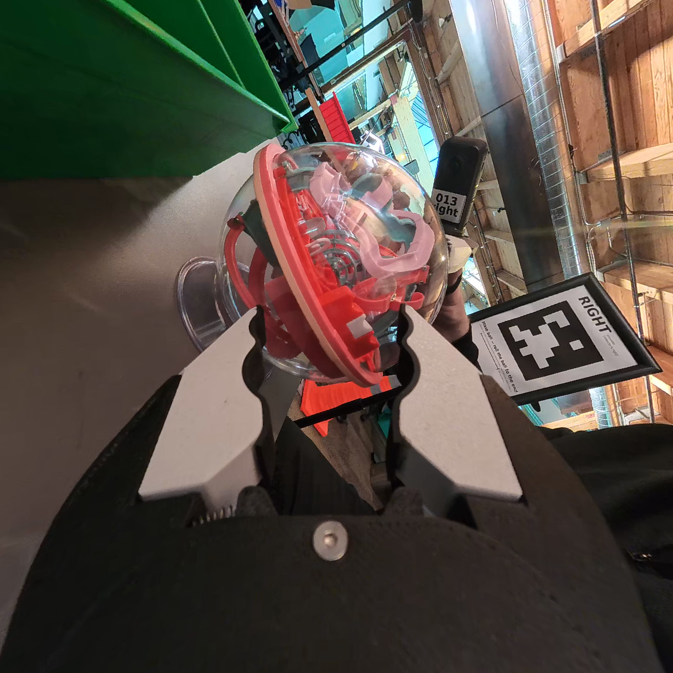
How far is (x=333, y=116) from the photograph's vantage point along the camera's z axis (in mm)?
1568

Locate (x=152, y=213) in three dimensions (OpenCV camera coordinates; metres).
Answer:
(-0.126, -0.084, 0.199)

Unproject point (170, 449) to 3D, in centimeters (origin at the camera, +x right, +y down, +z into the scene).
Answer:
(-3.9, 2.6, 6.7)

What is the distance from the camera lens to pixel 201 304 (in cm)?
21.0

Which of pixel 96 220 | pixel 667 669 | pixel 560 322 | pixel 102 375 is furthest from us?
pixel 560 322

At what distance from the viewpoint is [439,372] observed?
0.09 meters

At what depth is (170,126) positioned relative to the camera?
141 millimetres

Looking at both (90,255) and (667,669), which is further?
(667,669)

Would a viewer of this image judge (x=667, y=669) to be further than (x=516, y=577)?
Yes

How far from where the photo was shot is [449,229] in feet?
1.00

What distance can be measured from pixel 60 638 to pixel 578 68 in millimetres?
4798

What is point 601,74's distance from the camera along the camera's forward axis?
8.019 feet

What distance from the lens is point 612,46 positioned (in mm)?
2837

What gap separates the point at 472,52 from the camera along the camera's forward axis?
3.30m

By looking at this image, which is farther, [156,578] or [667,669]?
[667,669]

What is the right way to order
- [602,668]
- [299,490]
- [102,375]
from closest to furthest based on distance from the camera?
[602,668] < [102,375] < [299,490]

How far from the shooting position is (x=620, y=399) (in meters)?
4.47

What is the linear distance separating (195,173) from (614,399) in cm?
573.2

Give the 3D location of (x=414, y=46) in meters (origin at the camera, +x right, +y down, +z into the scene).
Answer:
(1.297, -4.831, 4.905)

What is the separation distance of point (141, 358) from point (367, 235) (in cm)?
13.1

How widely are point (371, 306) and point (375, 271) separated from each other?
0.056ft

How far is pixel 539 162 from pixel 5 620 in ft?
15.30
